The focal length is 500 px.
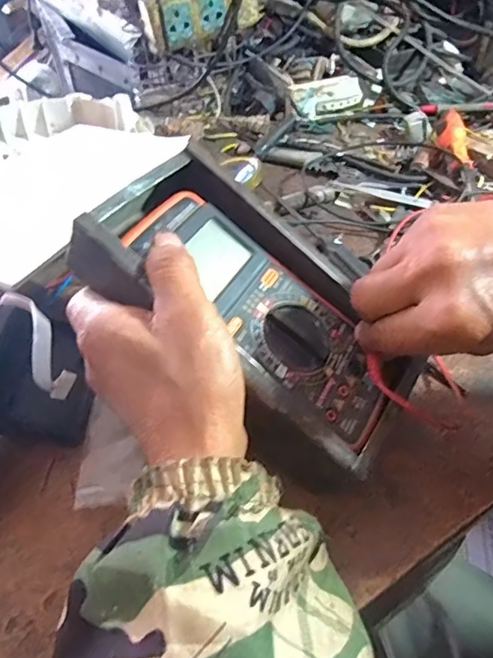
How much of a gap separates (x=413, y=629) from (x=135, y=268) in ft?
1.628

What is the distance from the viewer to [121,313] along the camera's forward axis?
25.1 cm

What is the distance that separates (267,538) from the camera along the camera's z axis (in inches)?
7.64

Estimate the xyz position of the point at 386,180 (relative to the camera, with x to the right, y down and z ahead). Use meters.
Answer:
(0.145, -0.154, 0.516)

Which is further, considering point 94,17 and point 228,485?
point 94,17

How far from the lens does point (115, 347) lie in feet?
0.797

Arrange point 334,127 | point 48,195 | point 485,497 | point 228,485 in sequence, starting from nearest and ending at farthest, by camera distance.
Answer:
point 228,485 < point 485,497 < point 48,195 < point 334,127

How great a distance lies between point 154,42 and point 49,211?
27.8cm

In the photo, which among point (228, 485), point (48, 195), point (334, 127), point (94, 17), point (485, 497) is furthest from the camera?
point (94, 17)

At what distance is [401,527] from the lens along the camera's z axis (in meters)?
0.286

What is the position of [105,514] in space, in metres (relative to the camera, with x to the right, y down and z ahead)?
(-0.080, 0.105, 0.290)

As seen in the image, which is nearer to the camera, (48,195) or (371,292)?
(371,292)

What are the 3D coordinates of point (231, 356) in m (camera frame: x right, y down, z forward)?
(-0.007, 0.013, 0.237)

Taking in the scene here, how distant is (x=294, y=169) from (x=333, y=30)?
0.232 meters

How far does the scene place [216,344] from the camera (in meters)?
0.234

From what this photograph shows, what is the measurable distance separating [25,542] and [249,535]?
157 mm

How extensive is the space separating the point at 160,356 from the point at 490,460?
0.222m

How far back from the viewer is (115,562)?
194mm

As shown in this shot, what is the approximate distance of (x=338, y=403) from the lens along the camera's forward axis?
0.962 ft

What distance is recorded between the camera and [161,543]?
0.188 m

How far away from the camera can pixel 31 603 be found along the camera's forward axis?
0.262 metres

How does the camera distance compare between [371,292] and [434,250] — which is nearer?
[434,250]

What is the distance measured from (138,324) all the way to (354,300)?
0.379ft
